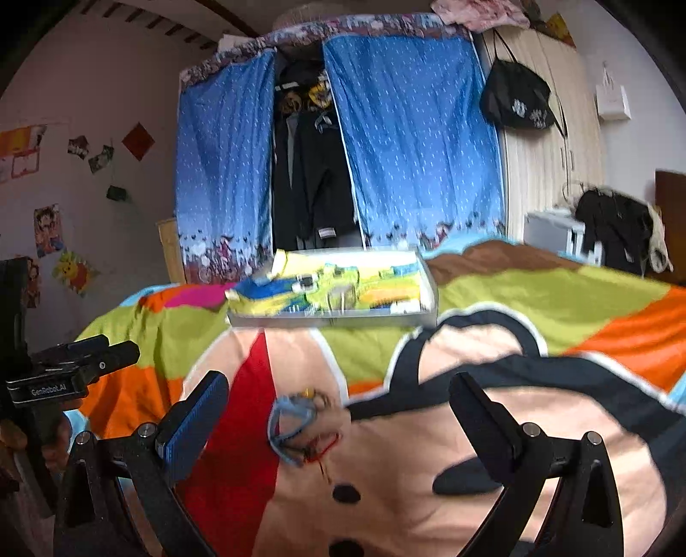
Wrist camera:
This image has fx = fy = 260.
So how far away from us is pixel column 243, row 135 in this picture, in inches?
Maybe 39.8 in.
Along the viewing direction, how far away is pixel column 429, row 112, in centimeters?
Maybe 85.7 cm.
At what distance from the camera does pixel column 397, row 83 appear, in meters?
About 0.833 m.
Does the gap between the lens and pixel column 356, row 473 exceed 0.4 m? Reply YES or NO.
NO
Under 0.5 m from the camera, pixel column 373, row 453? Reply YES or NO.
YES
